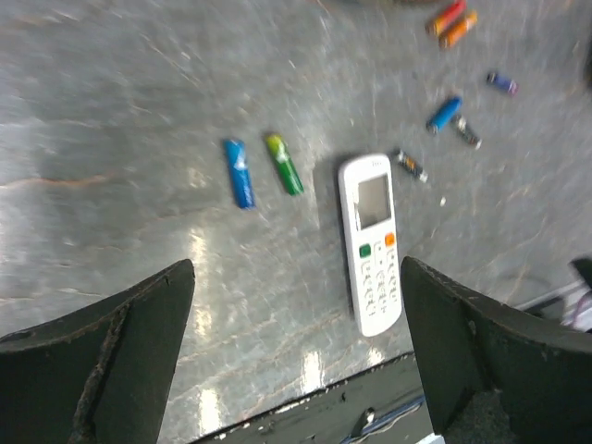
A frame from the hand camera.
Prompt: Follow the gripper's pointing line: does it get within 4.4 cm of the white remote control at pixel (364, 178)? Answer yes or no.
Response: no

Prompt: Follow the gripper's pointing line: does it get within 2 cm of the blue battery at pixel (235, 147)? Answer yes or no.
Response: no

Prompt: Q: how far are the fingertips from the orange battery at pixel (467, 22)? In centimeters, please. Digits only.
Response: 28.7

